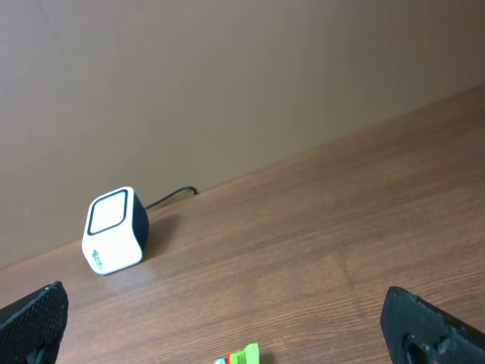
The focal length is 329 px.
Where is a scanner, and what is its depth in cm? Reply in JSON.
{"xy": [114, 246], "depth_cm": 49.4}
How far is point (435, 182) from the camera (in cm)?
39.5
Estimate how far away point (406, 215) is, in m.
0.365
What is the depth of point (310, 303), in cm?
31.5
